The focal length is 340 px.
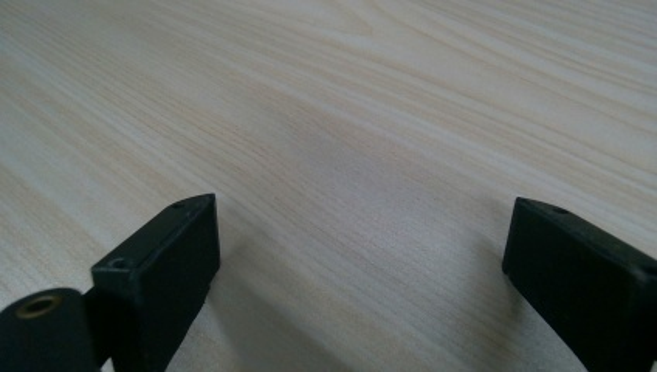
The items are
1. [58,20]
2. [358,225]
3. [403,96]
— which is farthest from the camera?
[58,20]

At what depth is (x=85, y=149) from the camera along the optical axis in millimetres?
122

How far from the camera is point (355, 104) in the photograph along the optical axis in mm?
131

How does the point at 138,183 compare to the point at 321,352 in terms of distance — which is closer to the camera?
the point at 321,352

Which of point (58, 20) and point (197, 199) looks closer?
point (197, 199)

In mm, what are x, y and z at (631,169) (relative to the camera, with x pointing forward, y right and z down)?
(117, 107, -6)

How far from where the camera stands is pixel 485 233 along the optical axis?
10.7cm

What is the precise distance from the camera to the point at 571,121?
0.418 feet

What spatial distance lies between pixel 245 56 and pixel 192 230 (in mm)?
97

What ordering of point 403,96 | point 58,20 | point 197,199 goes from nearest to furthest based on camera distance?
point 197,199 → point 403,96 → point 58,20

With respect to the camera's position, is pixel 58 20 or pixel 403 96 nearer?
pixel 403 96

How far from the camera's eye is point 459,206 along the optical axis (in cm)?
11.1

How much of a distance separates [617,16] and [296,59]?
15.0cm

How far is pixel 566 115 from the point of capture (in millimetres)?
129

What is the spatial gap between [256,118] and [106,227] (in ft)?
0.204

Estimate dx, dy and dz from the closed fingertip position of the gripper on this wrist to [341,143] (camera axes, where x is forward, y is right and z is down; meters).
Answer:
(0.011, -0.004, -0.022)

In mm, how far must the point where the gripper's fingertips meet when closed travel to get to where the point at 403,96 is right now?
51

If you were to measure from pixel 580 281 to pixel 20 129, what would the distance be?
180 mm

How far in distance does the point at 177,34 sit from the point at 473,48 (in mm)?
132

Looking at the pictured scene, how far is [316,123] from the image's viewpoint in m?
0.127

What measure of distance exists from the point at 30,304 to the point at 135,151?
0.084 metres

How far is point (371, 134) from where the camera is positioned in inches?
4.92

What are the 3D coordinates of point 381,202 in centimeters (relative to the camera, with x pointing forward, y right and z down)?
(11.2, 1.8, 0.6)

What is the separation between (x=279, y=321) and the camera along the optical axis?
0.095m

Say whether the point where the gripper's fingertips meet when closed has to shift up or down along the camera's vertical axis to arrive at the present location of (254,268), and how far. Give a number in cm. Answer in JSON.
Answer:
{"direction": "down", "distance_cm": 1.9}

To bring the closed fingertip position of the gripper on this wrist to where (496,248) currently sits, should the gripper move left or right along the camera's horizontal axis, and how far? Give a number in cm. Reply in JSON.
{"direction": "right", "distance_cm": 4.4}

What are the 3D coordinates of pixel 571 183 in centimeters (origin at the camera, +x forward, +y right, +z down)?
(11.5, 8.4, -0.1)
